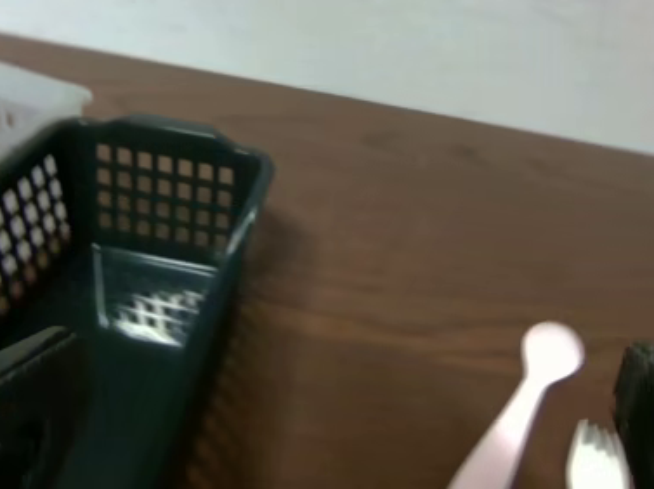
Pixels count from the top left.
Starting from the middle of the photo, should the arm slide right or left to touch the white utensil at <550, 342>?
right
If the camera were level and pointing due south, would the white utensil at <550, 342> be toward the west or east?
west
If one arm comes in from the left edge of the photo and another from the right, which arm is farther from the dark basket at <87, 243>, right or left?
right
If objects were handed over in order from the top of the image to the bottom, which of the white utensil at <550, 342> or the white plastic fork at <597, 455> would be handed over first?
the white utensil
